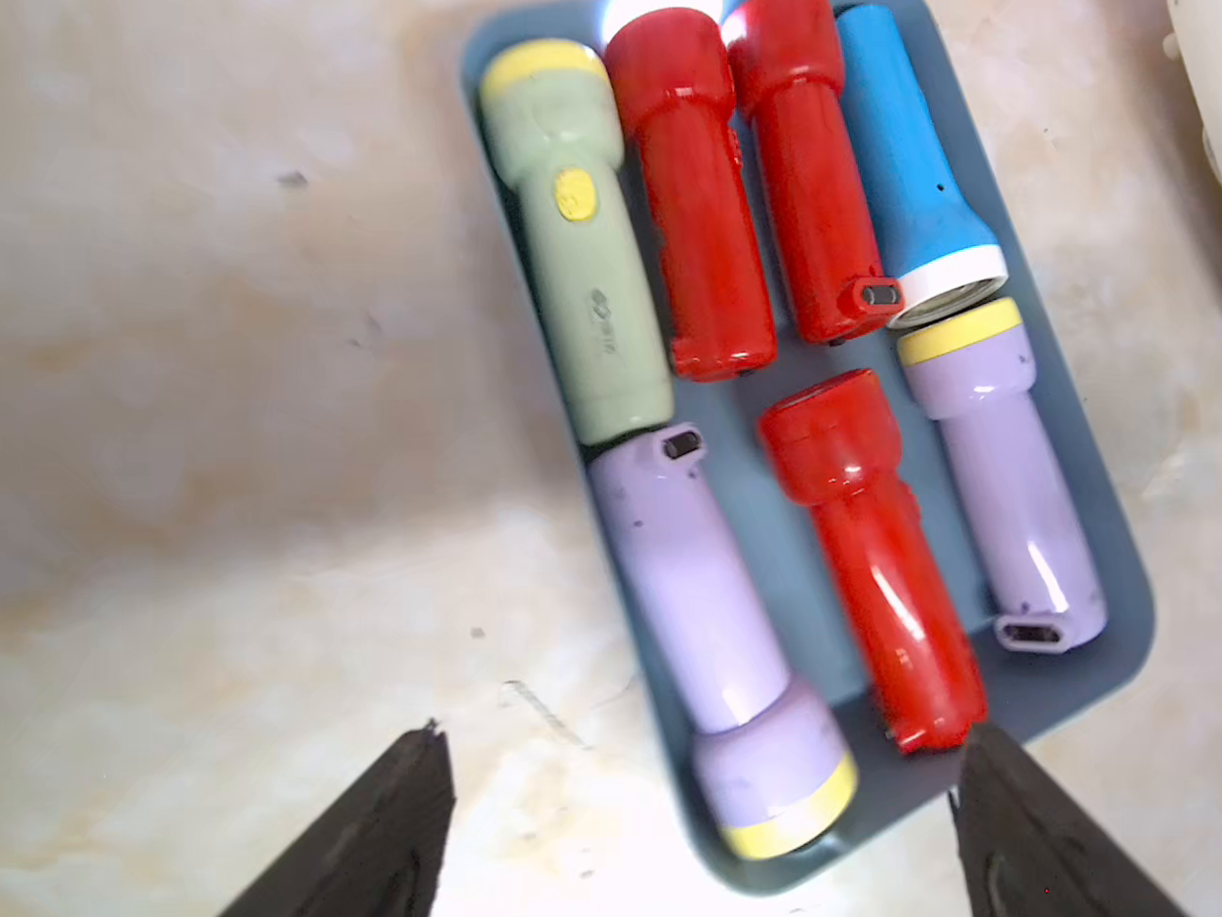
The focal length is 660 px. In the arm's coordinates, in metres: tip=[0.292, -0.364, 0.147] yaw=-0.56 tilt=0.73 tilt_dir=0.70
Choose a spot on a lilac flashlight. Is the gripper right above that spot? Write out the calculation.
Lilac flashlight: pixel (778, 775)
Where the gripper would land: (587, 652)
Offset right in the picture ≈ 0.049 m
Offset up in the picture ≈ -0.028 m
Picture right, in the arm's axes = (cos(yaw), sin(yaw)) = (cos(-0.56), sin(-0.56)) = (0.847, -0.531)
Picture up, in the arm's axes = (-sin(yaw), cos(yaw)) = (0.531, 0.847)
Move = offset right · picture right + offset up · picture up = 0.049 · (0.847, -0.531) + (-0.028) · (0.531, 0.847) = (0.027, -0.050) m
Target = tip + move = (0.292, -0.364) + (0.027, -0.050) = (0.319, -0.414) m
Distance to move = √(0.027² + (-0.050)²) = 0.057 m
Lined up (within 0.02 m)? 0.057 ≥ 0.02, so no
